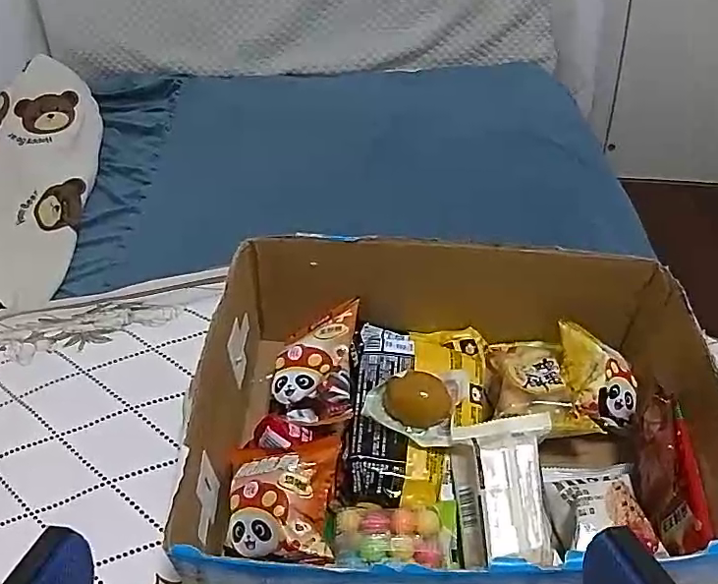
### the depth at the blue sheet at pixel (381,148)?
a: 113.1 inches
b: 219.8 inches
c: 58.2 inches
c

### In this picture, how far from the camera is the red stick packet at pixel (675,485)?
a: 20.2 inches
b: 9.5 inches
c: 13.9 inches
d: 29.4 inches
c

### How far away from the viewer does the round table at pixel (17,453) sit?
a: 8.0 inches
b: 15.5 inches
b

